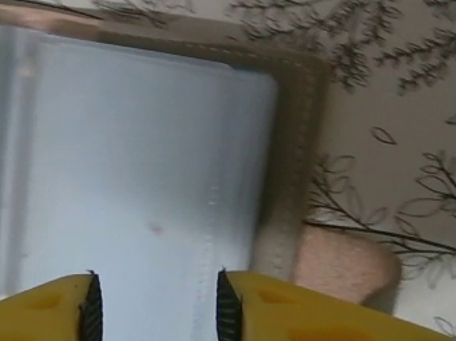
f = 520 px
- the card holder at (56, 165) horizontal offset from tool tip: Left by 3 centimetres.
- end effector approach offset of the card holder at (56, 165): 5 centimetres.
